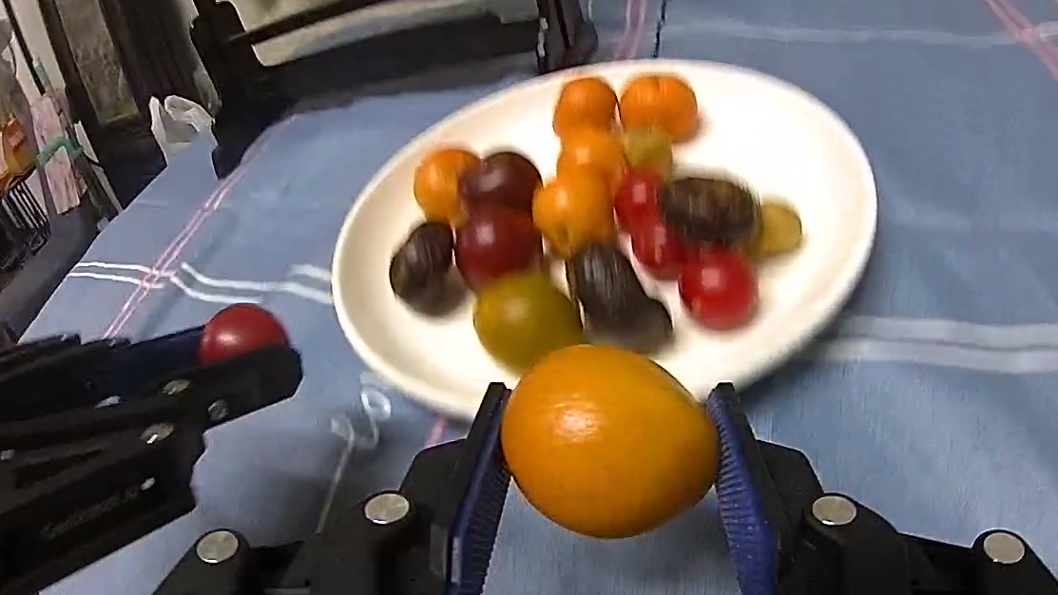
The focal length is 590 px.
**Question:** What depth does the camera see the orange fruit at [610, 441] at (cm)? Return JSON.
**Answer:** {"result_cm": 9.4}

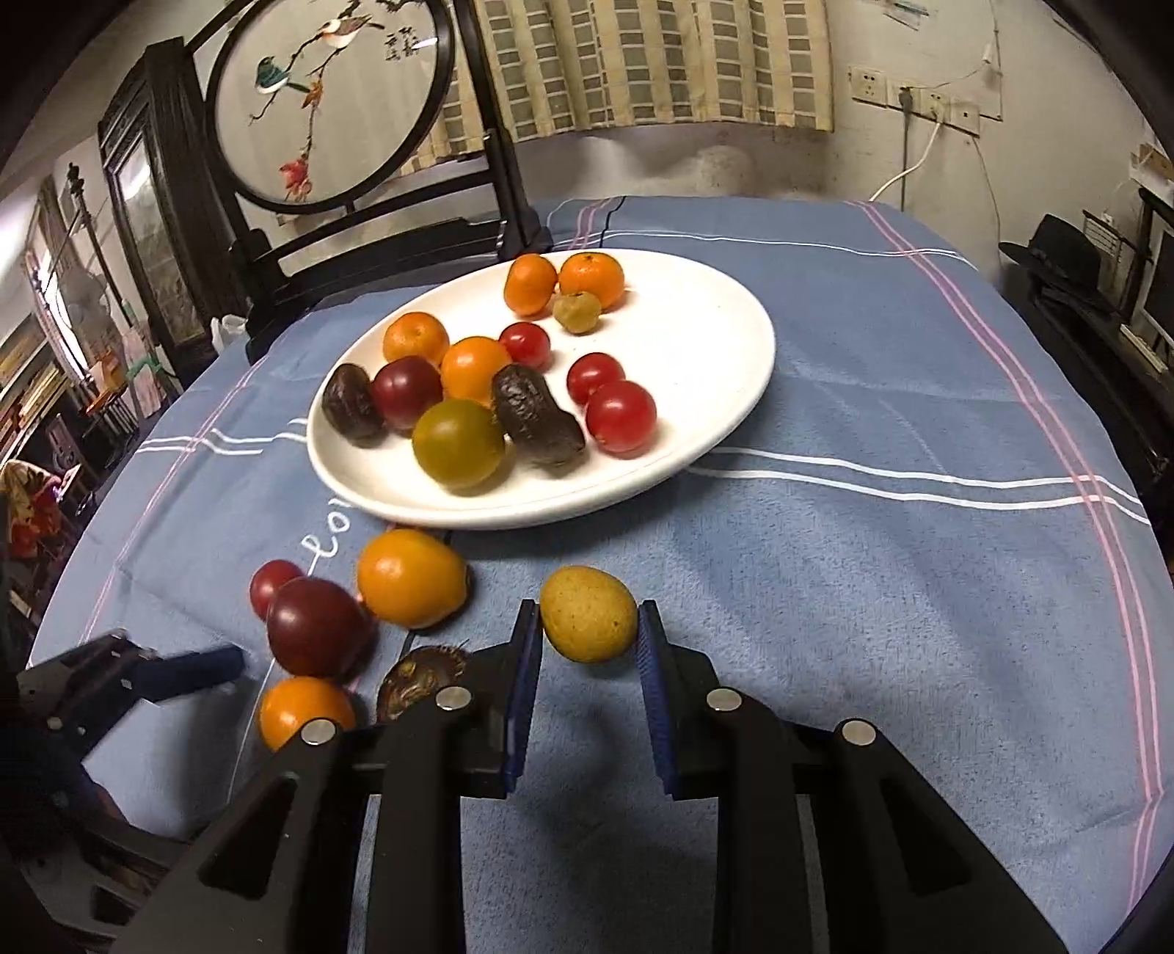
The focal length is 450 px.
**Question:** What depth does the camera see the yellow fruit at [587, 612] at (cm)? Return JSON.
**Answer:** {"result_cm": 11.1}

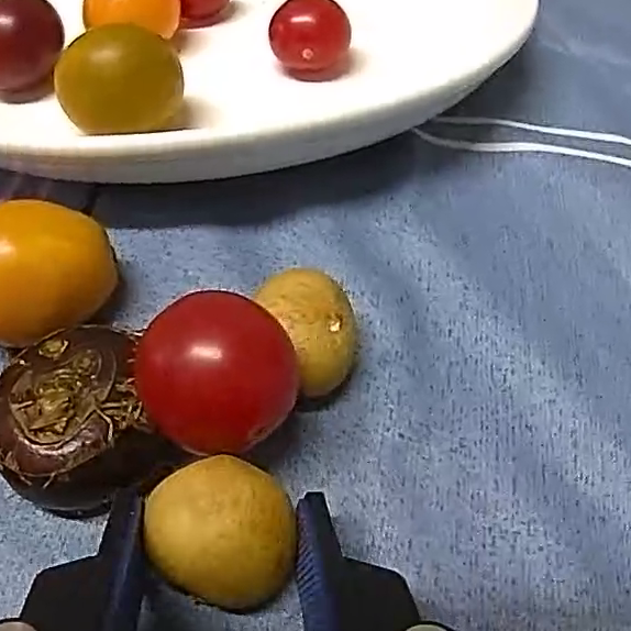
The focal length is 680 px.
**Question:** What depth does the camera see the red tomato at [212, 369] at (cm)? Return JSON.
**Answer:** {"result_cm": 11.6}

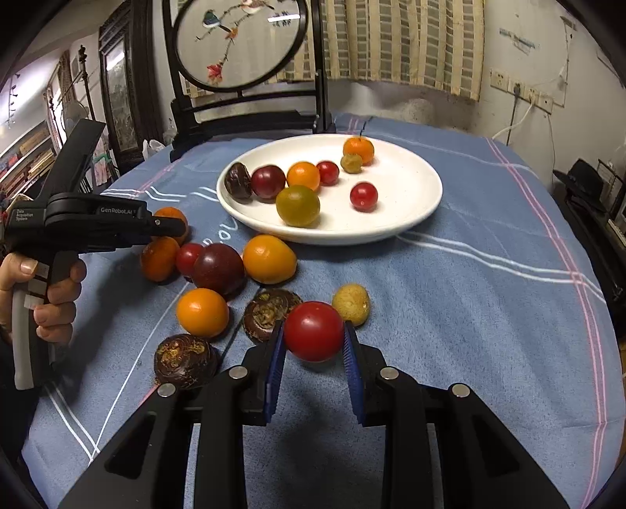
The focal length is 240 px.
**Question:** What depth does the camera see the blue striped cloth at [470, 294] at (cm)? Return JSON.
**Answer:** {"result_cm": 16.7}

